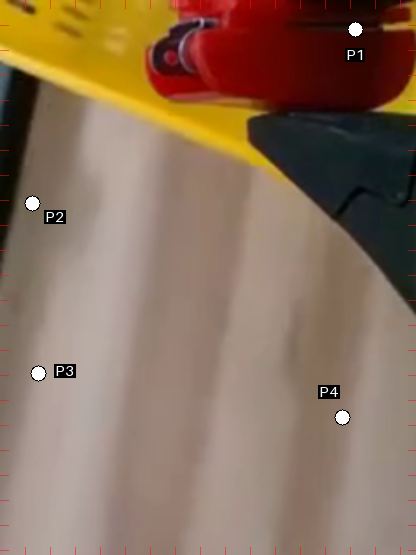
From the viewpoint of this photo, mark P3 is 10.3 inches away.
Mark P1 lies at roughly 3.6 inches from the camera.
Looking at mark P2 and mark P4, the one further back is mark P2.
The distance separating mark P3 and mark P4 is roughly 4.4 inches.
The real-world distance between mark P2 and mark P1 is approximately 7.7 inches.
